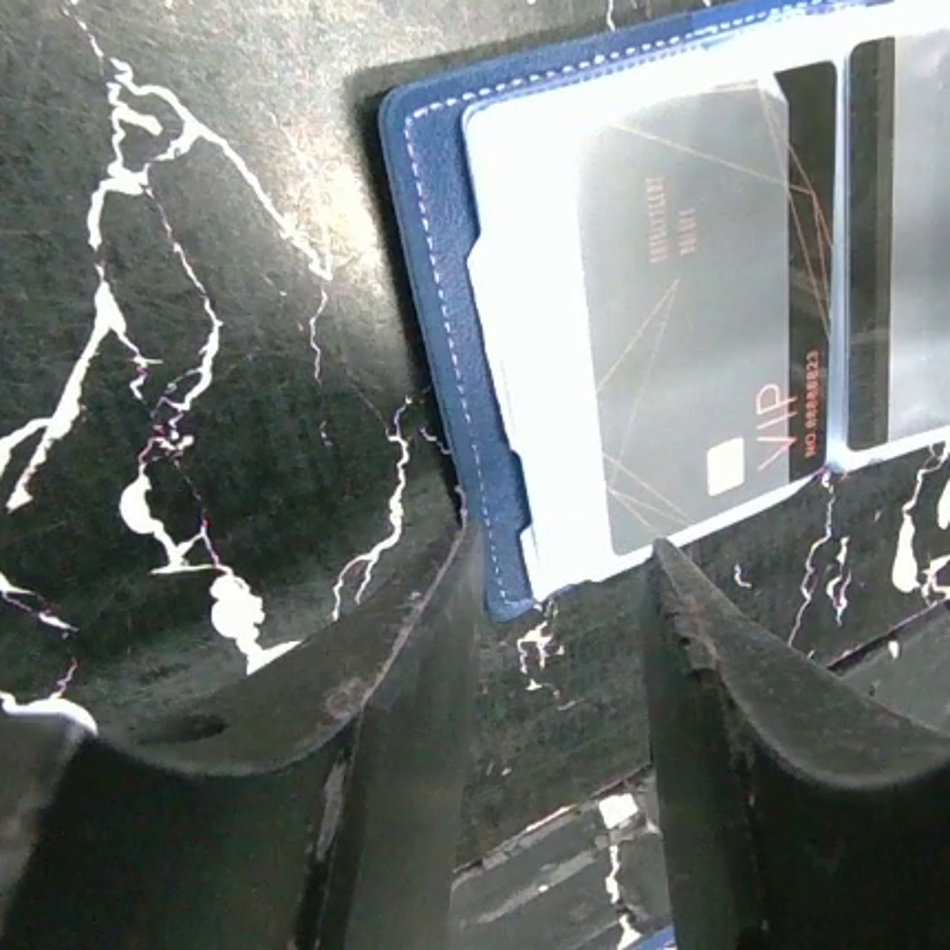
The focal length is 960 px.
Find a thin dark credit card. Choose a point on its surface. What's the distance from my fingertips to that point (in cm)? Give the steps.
Where the fingertips would meet: pixel (554, 544), depth ~ 14.9 cm
Thin dark credit card: pixel (706, 173), depth ~ 16.4 cm
Forward = object depth - fingertip depth = 16.4 - 14.9 = 1.5 cm
Right of the fingertips ~ 2.6 cm
Down from the fingertips ~ -6.2 cm
Straight-line distance = sqrt(forward**2 + right**2 + down**2) = sqrt(1.5**2 + 2.6**2 + (-6.2)**2) = 6.9 cm
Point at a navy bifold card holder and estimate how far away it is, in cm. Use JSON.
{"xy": [759, 201], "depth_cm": 17.3}
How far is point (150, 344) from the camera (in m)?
0.142
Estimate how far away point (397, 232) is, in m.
0.154
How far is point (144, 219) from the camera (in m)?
0.135
